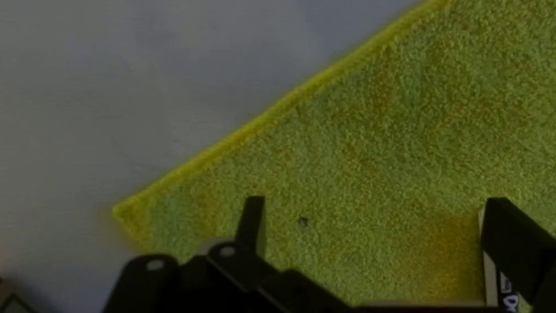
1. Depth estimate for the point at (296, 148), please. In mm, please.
around 192 mm
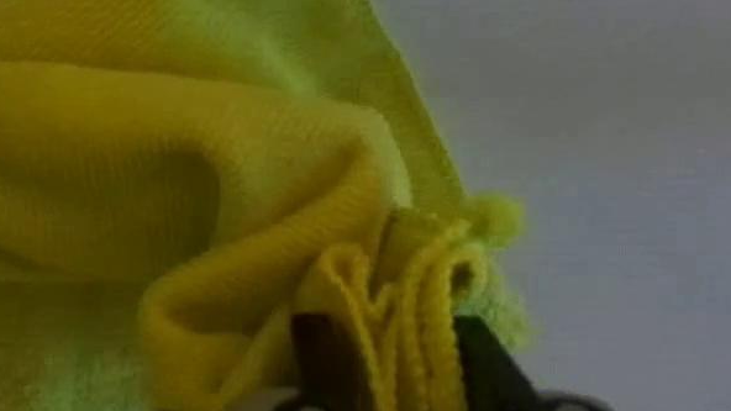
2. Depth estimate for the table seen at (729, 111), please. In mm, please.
around 257 mm
